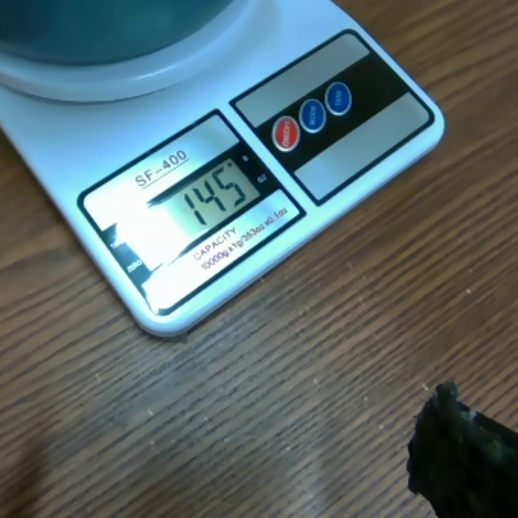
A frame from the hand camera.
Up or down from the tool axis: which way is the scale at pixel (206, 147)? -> up
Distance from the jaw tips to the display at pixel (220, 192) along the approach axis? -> roughly 10.5cm
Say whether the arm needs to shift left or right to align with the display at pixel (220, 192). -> right
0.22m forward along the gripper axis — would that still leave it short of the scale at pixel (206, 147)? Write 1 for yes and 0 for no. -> 0
